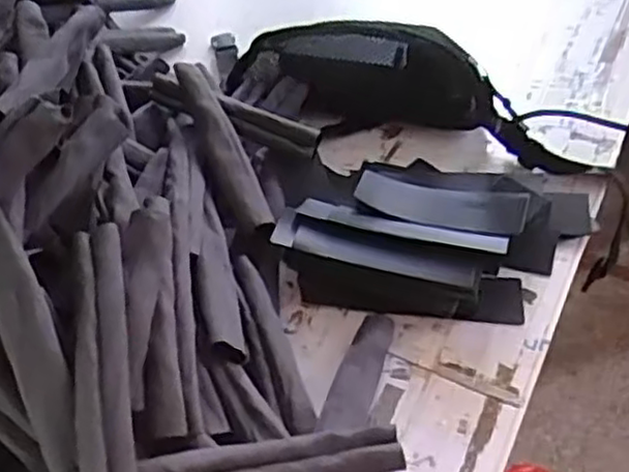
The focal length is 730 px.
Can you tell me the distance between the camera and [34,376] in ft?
1.527

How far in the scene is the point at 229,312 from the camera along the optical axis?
56.7cm

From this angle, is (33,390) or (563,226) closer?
(33,390)

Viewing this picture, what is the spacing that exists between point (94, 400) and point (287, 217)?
0.252 meters

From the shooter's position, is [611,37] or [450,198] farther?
[611,37]

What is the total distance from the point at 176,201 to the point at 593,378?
112.5 cm

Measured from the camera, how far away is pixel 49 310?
1.575 ft

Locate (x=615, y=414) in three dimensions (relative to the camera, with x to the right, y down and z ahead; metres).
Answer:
(0.545, 0.325, 1.404)

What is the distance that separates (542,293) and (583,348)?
91.8cm

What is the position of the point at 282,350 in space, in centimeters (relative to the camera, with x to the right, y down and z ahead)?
(-2.6, 9.2, 59.0)

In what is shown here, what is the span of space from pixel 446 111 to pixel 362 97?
91 millimetres

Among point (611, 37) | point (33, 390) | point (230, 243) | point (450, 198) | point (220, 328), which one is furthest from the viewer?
point (611, 37)

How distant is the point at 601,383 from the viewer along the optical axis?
145.5 cm

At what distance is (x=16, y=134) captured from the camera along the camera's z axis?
0.465 meters

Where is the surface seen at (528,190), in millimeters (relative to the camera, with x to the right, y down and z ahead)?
(193, -41, 686)

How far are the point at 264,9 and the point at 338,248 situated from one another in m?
0.824

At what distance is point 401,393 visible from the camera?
59.5cm

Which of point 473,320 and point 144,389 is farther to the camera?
point 473,320

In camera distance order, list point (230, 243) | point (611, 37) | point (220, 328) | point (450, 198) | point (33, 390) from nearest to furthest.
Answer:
point (33, 390) < point (220, 328) < point (230, 243) < point (450, 198) < point (611, 37)

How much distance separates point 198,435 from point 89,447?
0.083 m

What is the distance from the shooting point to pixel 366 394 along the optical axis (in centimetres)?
57.5

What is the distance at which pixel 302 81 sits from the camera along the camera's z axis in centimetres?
75.5

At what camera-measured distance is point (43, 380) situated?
1.530 feet
